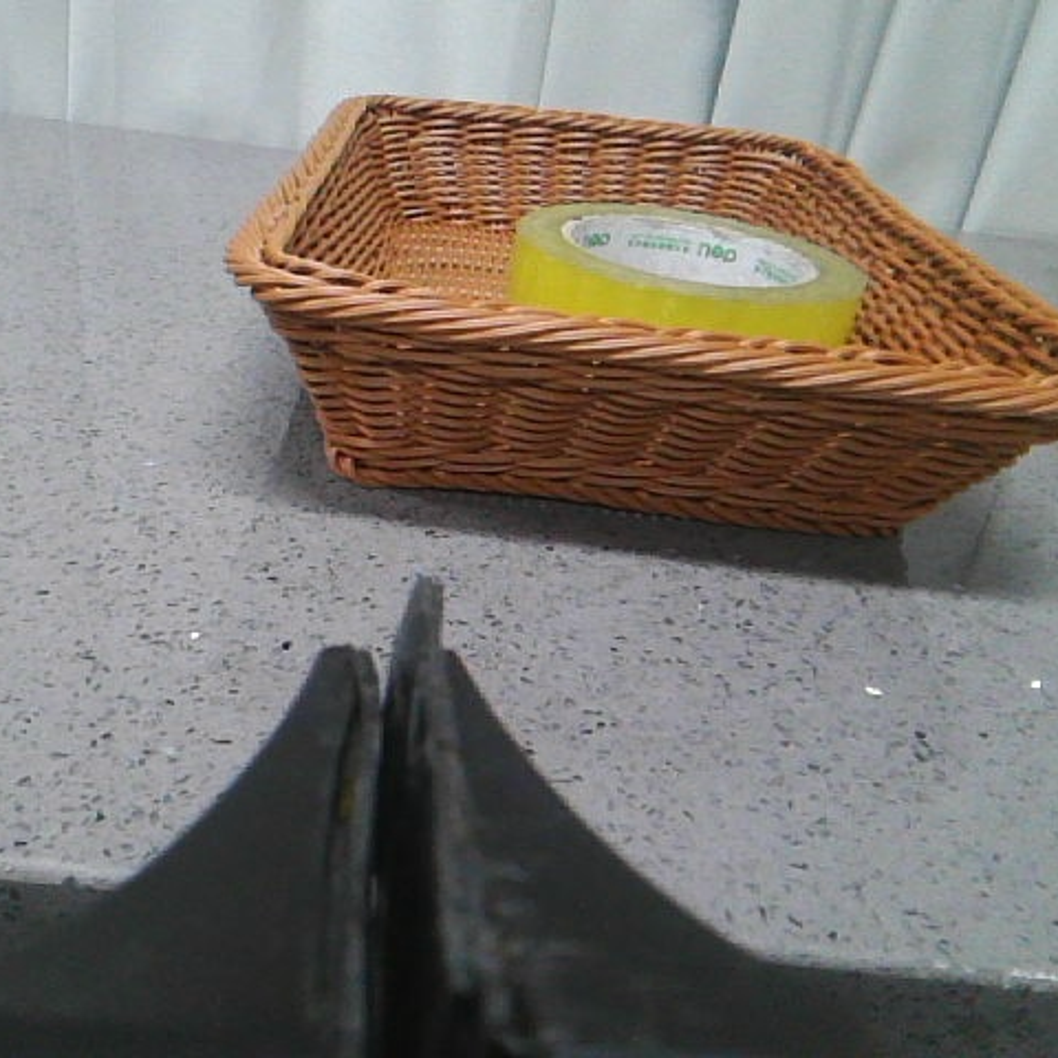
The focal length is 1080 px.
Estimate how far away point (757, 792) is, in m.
0.220
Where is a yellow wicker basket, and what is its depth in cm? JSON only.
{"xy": [444, 384], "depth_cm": 28.2}
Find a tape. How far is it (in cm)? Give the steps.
Pixel: (605, 274)
Edge pixels: (515, 247), (862, 293)
Size in pixels = √((862 − 515)² + (293 − 247)²) = 350 px
True size ≈ 10.4 cm
Distance from the camera = focal length × true size ÷ size in pixels = 1080 × 10.4 ÷ 350 = 32.1 cm
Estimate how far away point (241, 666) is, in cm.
23.9
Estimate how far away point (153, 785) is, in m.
0.204
